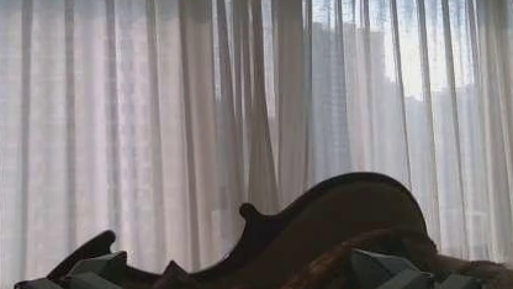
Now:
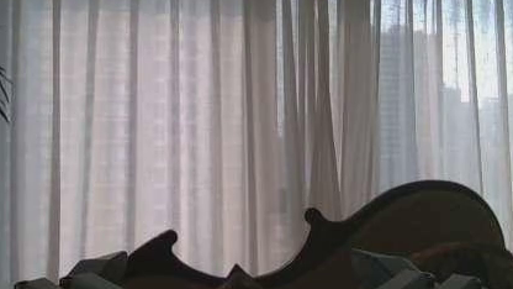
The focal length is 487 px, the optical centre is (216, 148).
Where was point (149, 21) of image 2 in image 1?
[86, 23]
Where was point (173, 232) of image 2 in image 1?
[111, 233]
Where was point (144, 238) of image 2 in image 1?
[84, 240]
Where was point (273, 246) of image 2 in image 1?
[215, 242]
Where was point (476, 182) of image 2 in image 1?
[402, 172]
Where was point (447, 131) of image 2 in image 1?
[376, 125]
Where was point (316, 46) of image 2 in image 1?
[251, 46]
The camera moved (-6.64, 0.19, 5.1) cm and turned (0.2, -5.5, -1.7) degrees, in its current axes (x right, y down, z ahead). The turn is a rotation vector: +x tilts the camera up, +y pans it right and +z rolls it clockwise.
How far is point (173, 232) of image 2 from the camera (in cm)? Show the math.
Same point in image 1: (111, 233)
Lens distortion: small
With the camera's turn undone = (111, 233) rotated by (-0.2, 5.5, 1.7) degrees = (157, 231)
Disparity in x = 157 − 173 = -16 px
Pixels from centre = 157 − 216 = -59 px
Depth = (focal length × move right − pixels from centre × move ahead) ÷ disparity = (487 × (-6.64) − (-59) × 5.1) ÷ (-16) = (-3233.68 − (-300.9)) ÷ (-16) = -2932.78 ÷ (-16) = 183.3 cm
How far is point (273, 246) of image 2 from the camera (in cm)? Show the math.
Same point in image 1: (215, 242)
Lens distortion: small
With the camera's turn undone = (215, 242) rotated by (-0.2, 5.5, 1.7) degrees = (259, 245)
Disparity in x = 259 − 273 = -14 px
Pixels from centre = 259 − 216 = 43 px
Depth = (focal length × move right − pixels from centre × move ahead) ÷ disparity = (487 × (-6.64) − 43 × 5.1) ÷ (-14) = (-3233.68 − 219.3) ÷ (-14) = -3452.98 ÷ (-14) = 246.6 cm
